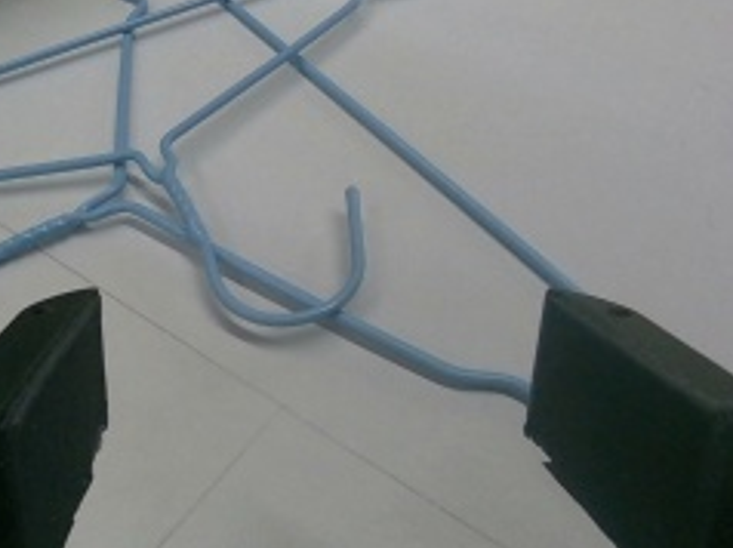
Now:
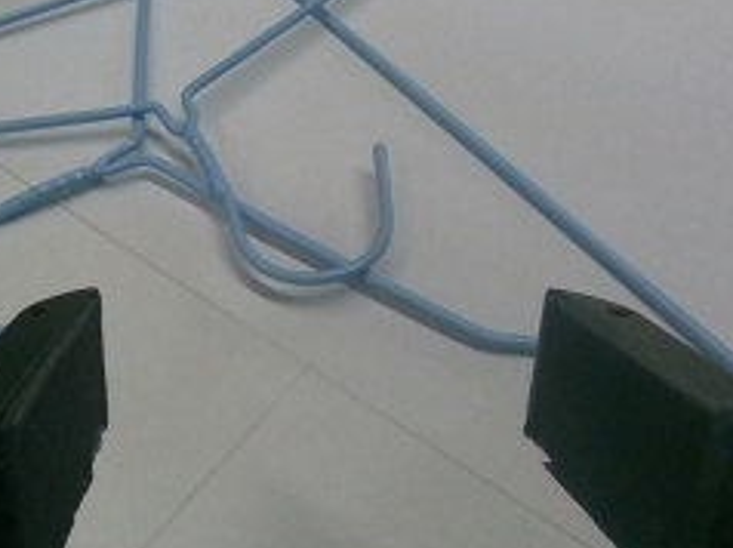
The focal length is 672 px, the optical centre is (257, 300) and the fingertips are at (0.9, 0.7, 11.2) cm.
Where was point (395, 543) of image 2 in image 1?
out of view
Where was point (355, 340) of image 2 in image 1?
[328, 380]
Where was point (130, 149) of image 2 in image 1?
[111, 195]
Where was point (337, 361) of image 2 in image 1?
[311, 401]
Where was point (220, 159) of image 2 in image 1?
[197, 204]
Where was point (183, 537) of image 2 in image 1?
out of view
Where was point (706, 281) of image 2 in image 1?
[673, 315]
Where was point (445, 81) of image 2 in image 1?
[416, 125]
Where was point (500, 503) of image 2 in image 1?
[471, 540]
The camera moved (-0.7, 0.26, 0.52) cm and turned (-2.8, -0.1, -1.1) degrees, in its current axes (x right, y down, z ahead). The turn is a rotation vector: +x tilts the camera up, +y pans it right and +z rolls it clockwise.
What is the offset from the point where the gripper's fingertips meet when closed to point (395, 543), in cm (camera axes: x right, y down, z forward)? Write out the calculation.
In image 1: out of view, so can't triangulate
Depth by eye ≈ 15.4 cm
Right of the camera = (x − centre x) × depth / focal length = (395 − 257) × 15.4 / 672 = 3.2 cm
Down from the camera = (y − centre y) × depth / focal length = (543 − 300) × 15.4 / 672 = 5.6 cm
Offset = (right, down, depth) − fingertips = (3.2, 5.6, 15.4) − (0.9, 0.7, 11.2) = (2.3, 4.9, 4.2) cm
If I closed now, would that point be between the fingertips? no
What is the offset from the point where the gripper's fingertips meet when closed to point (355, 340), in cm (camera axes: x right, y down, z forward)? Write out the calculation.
In image 1: (328, 380)
Lens distortion: small
With the camera's turn undone = (328, 380) rotated by (2.8, 0.1, 1.1) degrees = (328, 348)
Disparity in x = 328 − 355 = -27 px
Pixels from centre = 328 − 257 = 71 px
Depth = (focal length × move right − pixels from centre × move ahead) / disparity = (672 × (-0.7) − 71 × 0.52) / (-27) = (-470.4 − 36.92) / (-27) = -507.32 / (-27) = 18.8 cm
Right of the camera = (x − centre x) × depth / focal length = (355 − 257) × 18.8 / 672 = 2.7 cm
Down from the camera = (y − centre y) × depth / focal length = (340 − 300) × 18.8 / 672 = 1.1 cm
Offset = (right, down, depth) − fingertips = (2.7, 1.1, 18.8) − (0.9, 0.7, 11.2) = (1.8, 0.4, 7.6) cm
If I closed now, would that point be between the fingertips? no
